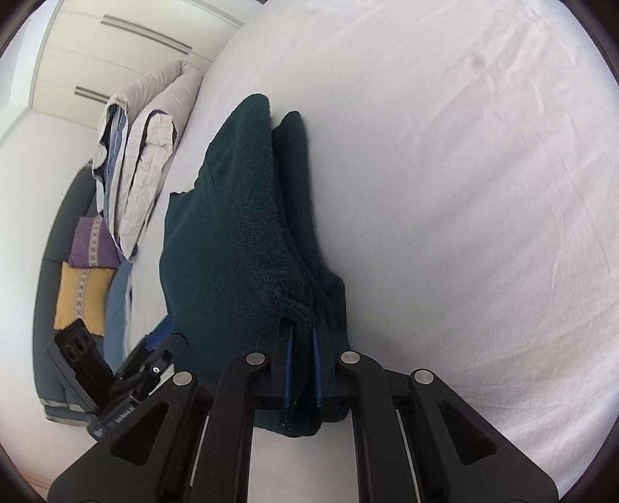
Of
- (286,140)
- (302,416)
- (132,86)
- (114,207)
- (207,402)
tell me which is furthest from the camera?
(114,207)

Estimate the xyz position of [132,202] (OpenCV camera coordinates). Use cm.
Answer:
(-62.7, -17.4, 70.6)

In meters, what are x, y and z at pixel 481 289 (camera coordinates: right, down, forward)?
(0.069, 0.015, 0.073)

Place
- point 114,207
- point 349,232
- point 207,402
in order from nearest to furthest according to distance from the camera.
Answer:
point 207,402, point 349,232, point 114,207

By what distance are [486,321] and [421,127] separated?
3.86 inches

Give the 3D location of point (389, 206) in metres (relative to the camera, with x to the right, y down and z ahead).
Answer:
(0.042, -0.021, 0.111)

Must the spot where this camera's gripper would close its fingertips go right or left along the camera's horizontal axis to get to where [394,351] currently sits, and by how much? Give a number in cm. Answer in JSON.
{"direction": "right", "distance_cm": 3.9}

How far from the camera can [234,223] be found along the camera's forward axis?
0.137 metres

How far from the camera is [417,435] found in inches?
1.89

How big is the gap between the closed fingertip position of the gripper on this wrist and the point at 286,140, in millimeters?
122

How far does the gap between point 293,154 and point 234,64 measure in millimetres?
540

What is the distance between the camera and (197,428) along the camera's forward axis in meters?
0.053

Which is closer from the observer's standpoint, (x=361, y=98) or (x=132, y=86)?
(x=361, y=98)

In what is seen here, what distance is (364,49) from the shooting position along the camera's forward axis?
14.4 cm

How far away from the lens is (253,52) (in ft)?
1.209

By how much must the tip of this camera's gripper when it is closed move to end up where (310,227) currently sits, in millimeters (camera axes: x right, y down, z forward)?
(3, -50, 11)

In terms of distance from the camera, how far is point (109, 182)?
658mm

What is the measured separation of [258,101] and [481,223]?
177 mm

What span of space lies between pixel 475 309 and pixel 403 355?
37 millimetres

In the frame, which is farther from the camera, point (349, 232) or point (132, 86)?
point (132, 86)

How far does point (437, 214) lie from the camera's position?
9.2 cm

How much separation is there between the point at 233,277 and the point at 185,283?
0.255 feet

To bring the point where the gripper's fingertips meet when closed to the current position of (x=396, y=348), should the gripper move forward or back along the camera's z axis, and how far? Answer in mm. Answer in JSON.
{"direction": "back", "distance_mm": 36}

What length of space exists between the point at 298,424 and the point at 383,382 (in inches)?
2.16

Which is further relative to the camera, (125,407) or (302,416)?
(125,407)

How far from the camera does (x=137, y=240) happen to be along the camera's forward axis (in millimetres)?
813

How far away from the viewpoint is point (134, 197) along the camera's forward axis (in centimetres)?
69.4
